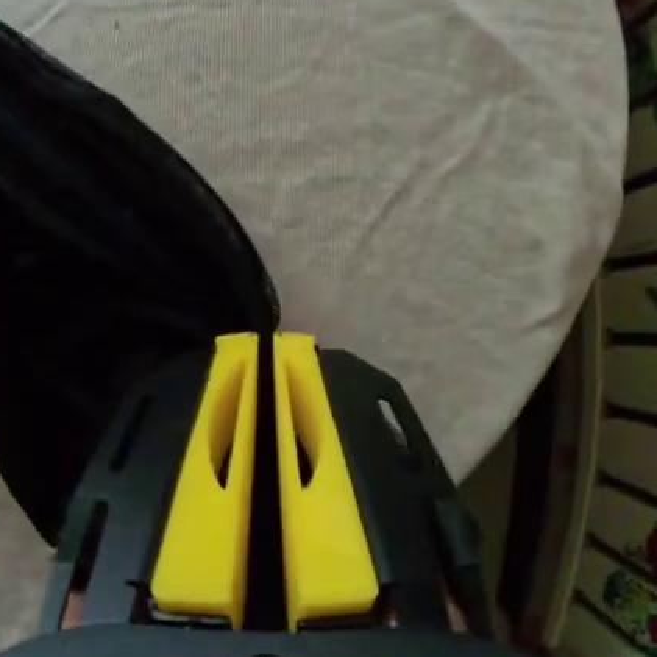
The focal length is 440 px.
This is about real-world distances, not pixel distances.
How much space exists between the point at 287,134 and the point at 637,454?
79.3cm

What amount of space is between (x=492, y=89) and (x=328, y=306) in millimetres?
153

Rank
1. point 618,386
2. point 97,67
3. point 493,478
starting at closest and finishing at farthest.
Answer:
point 97,67, point 618,386, point 493,478

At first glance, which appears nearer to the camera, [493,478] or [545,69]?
[545,69]

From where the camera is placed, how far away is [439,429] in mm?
214

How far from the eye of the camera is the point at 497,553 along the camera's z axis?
110.2 cm

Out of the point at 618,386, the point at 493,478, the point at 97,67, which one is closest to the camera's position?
the point at 97,67

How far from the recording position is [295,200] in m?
0.199

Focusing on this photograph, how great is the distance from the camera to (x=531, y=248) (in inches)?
8.69

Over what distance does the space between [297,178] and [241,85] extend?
0.057 meters

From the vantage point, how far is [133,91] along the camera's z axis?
0.184 metres

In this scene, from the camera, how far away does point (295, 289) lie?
0.653 ft

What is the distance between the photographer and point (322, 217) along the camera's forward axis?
0.201m

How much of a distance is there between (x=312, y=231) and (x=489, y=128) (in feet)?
0.374

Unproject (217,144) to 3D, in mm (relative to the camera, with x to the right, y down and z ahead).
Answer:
(-51, -88, 192)

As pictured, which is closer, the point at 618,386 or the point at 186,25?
the point at 186,25

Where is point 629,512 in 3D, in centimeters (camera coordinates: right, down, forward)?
(55.7, 32.0, 65.5)

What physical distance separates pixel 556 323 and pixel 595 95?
0.150 metres

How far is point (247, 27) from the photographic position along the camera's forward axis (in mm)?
193

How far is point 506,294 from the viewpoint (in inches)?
8.61

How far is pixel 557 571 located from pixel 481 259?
3.035 feet

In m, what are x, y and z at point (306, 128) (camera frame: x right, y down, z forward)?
(-0.009, -0.096, 0.199)

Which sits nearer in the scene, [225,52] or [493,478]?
[225,52]
